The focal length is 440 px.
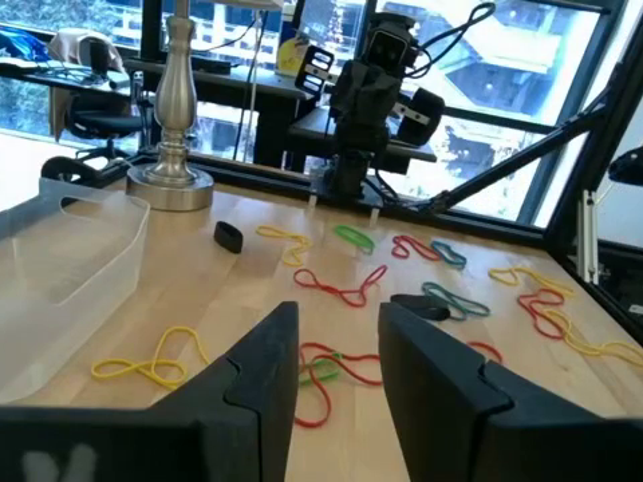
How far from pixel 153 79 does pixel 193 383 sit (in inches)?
45.64

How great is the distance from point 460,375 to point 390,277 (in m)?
0.476

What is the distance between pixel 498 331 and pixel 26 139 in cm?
358.5

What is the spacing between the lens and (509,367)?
417 mm

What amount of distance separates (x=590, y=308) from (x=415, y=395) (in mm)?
592

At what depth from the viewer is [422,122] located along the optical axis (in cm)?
56.4

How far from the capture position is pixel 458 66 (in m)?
2.883

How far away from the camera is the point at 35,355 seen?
0.264 metres

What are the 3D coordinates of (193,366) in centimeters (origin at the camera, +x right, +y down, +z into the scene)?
(-9.8, 9.5, 32.2)

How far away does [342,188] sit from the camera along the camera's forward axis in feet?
2.415

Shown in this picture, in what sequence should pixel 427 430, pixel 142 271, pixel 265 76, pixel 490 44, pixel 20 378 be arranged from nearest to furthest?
pixel 427 430 → pixel 20 378 → pixel 142 271 → pixel 265 76 → pixel 490 44

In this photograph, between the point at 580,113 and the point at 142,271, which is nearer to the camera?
the point at 142,271

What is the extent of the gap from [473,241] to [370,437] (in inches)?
19.65

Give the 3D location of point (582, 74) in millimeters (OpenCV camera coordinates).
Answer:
(1744, -1122, 3057)

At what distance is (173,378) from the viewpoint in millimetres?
305

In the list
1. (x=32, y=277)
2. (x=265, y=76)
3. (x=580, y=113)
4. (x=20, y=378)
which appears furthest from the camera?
(x=265, y=76)

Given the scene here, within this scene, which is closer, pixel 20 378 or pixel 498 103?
pixel 20 378

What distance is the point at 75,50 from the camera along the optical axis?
6.795ft

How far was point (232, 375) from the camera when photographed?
66 millimetres

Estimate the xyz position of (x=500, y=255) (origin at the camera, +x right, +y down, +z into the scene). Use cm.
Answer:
(27.6, 2.2, 69.6)

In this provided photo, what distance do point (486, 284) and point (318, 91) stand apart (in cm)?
33.2

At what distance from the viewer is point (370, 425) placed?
30.9 centimetres

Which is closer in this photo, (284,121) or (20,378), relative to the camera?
(20,378)
